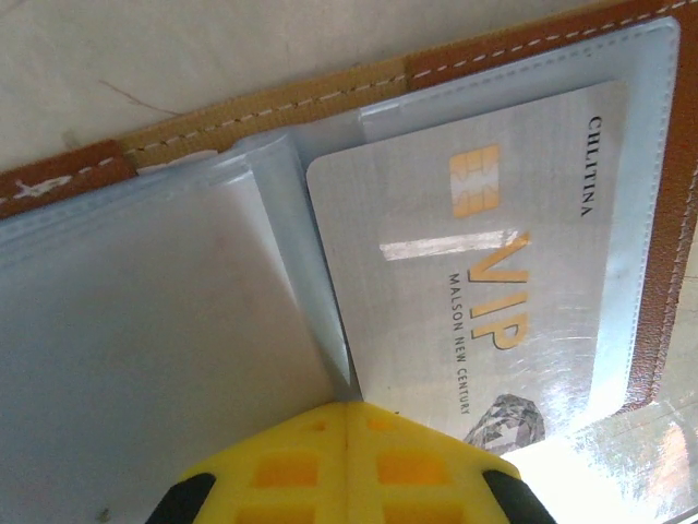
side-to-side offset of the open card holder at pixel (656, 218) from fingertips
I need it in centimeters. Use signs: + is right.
6.4
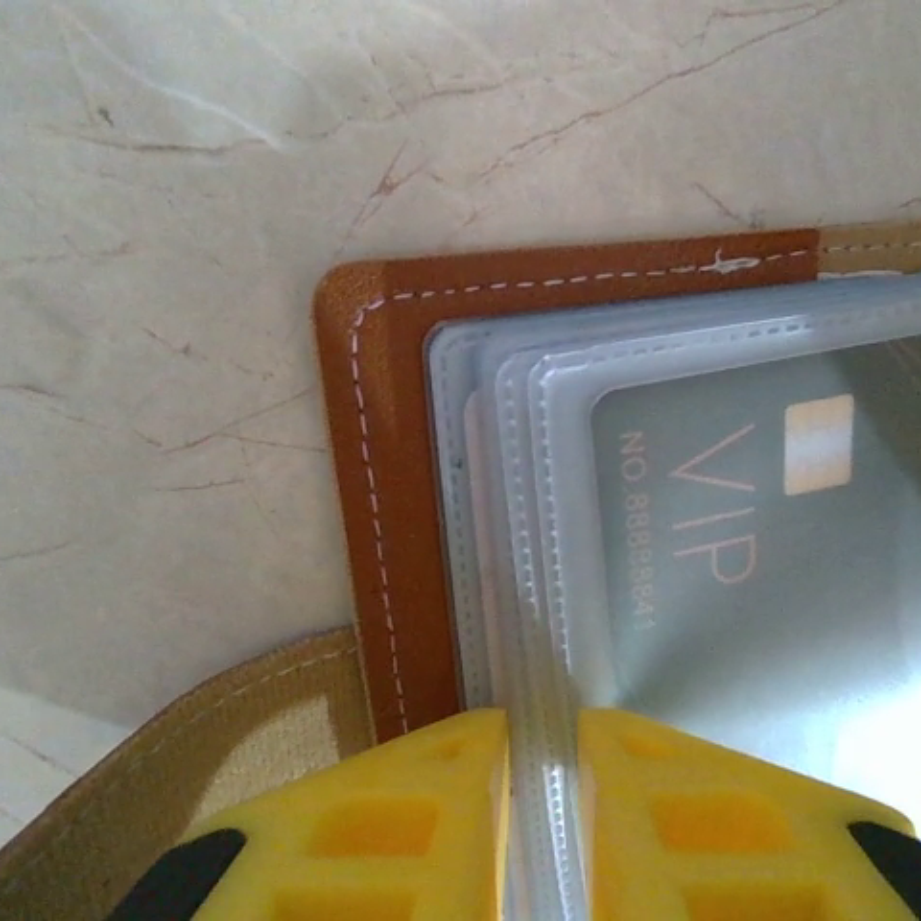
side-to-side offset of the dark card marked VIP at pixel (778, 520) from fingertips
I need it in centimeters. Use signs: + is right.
2.8
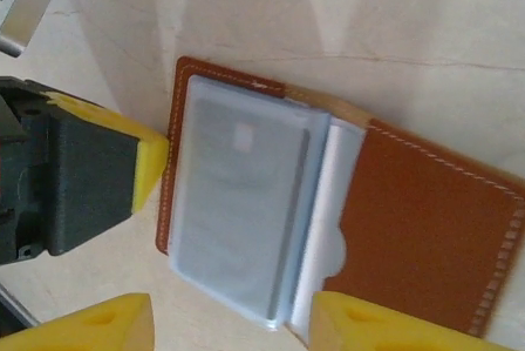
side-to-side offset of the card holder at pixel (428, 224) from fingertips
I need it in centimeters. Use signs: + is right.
6.7
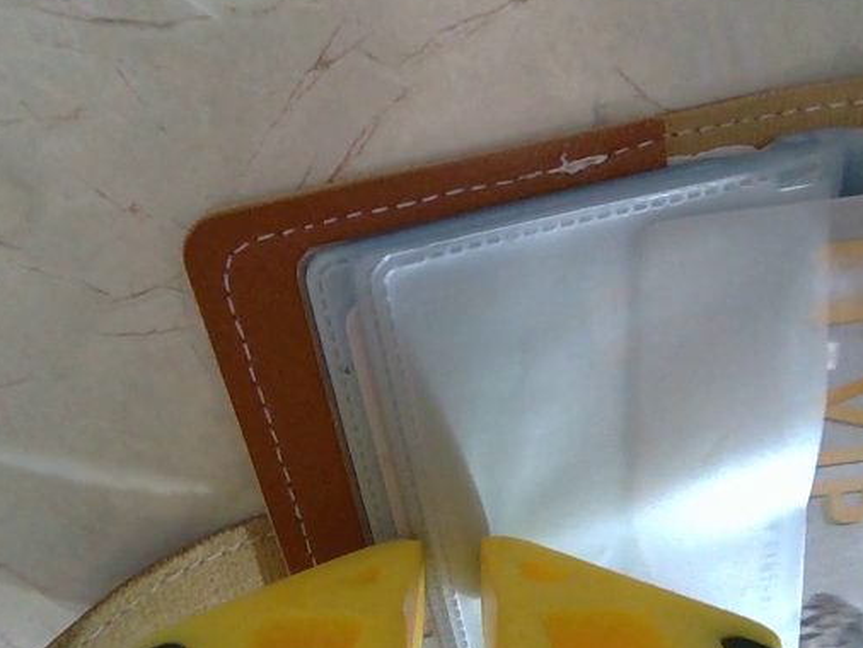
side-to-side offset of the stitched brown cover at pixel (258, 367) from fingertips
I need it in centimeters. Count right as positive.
-2.2
